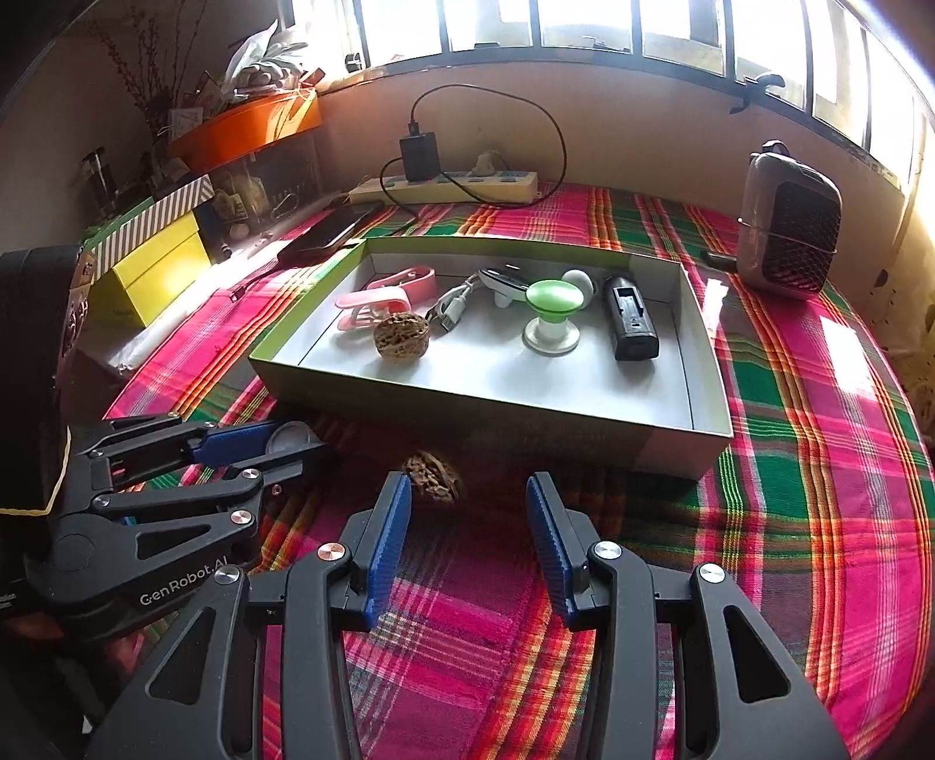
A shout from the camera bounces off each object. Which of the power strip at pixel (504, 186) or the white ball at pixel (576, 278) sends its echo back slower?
the power strip
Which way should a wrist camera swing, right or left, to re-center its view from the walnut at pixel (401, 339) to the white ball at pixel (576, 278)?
right
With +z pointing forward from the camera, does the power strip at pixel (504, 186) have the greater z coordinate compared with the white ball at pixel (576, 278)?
yes
